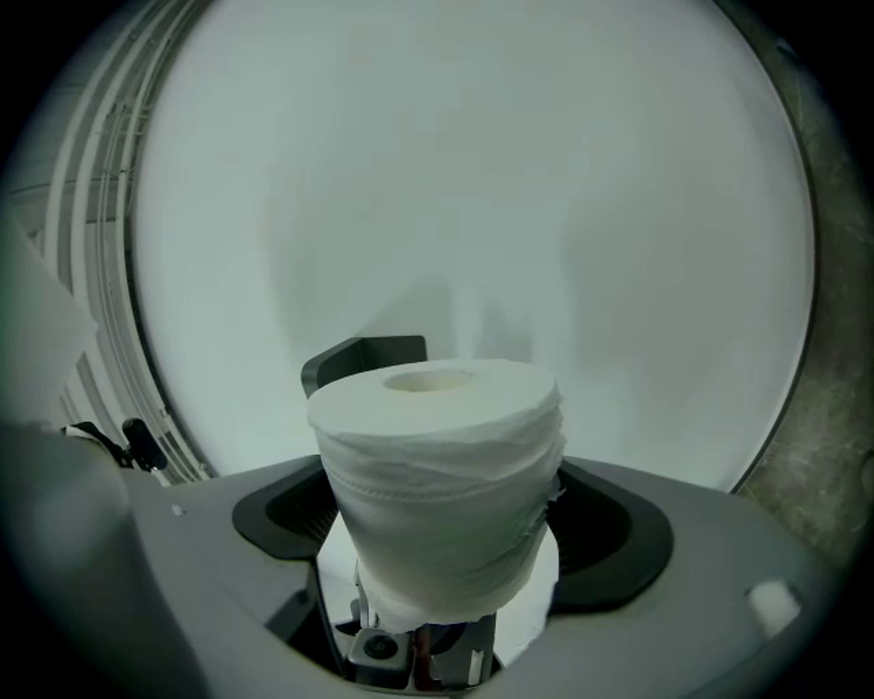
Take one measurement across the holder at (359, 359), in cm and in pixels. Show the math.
Real size ≈ 12.5 cm
Opposite edges: (301, 376), (423, 338)
Size in pixels = √((423 - 301)² + (376 - 338)²) = 128 px
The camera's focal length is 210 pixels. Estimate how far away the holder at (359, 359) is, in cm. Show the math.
Depth = focal length · real size / size in pixels = 210 · 12.5 / 128 = 20.5 cm
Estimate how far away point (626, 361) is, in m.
0.189
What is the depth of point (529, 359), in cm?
21.4
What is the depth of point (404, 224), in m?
0.173
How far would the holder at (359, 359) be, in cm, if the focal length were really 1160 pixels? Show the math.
Depth = focal length · real size / size in pixels = 1160 · 12.5 / 128 = 113.3 cm
